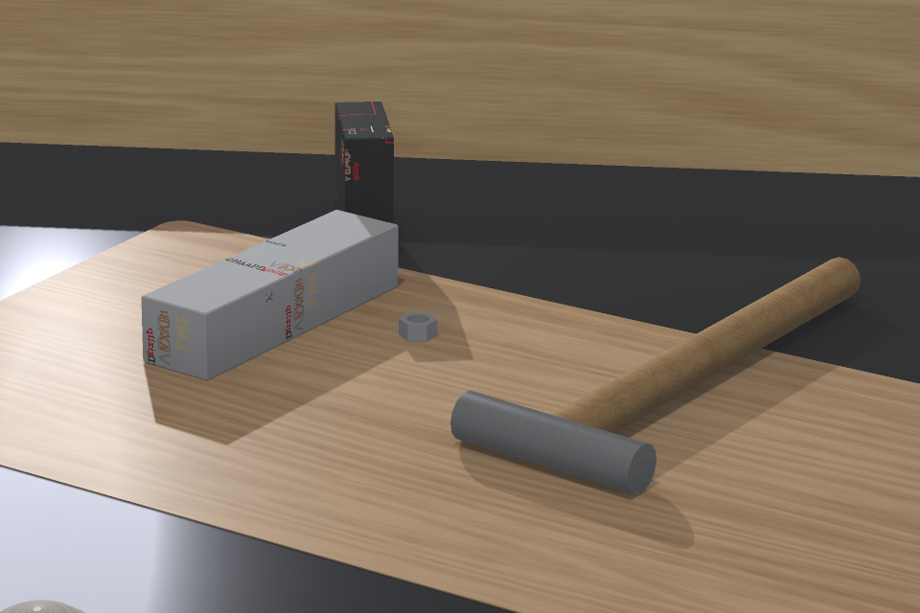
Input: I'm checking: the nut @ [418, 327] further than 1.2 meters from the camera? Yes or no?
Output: Yes
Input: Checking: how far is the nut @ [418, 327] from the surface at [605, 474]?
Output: In the real scene, the nut @ [418, 327] and the surface at [605, 474] are separated by 0.22 meters, point to point.
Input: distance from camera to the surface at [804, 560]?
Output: From the viewpoint of this photo, the surface at [804, 560] is 1.33 meters away.
